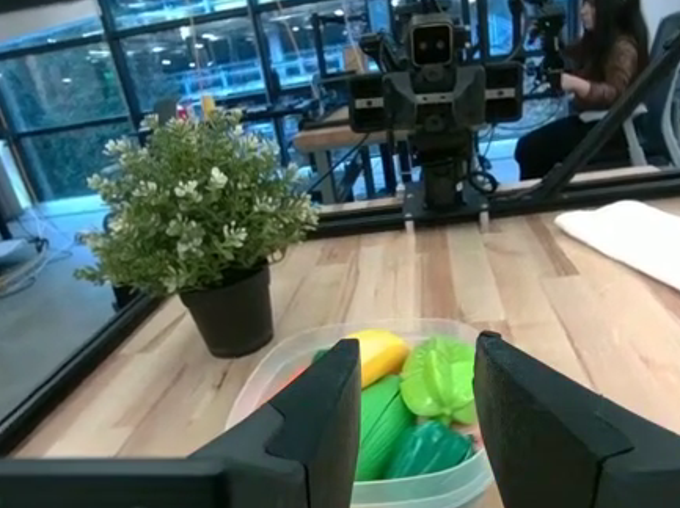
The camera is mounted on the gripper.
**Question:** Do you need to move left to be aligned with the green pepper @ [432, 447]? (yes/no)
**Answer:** No

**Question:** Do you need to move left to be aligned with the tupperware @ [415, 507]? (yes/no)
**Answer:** No

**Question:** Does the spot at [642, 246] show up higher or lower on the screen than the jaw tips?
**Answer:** Higher

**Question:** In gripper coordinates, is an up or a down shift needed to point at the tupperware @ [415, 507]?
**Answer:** Down

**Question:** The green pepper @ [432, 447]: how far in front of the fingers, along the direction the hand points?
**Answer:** ~12.4 cm

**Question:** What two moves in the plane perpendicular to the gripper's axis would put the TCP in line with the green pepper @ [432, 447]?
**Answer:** Right: 2.5 cm and down: 12.4 cm

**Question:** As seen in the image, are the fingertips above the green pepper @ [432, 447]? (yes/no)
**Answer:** Yes

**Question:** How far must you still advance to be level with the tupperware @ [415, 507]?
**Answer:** ~9.3 cm

